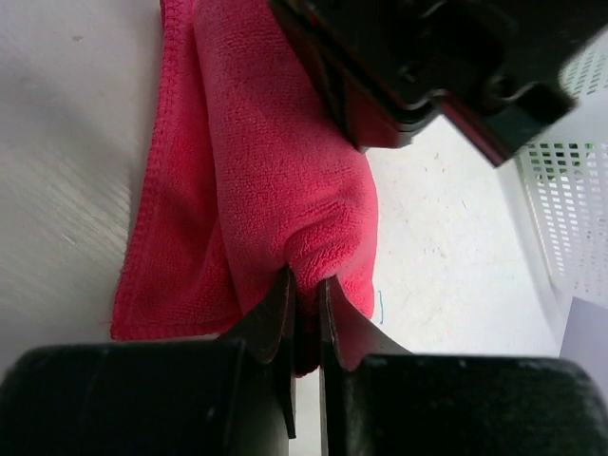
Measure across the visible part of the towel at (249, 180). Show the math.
Real size: about 9.3 cm
Endpoints: (147, 165), (376, 200)
Apparent size = sqrt((376 - 147)^2 + (200 - 165)^2) = 232 px
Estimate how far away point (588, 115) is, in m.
0.339
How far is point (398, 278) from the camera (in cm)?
27.4
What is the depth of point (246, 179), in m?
0.137
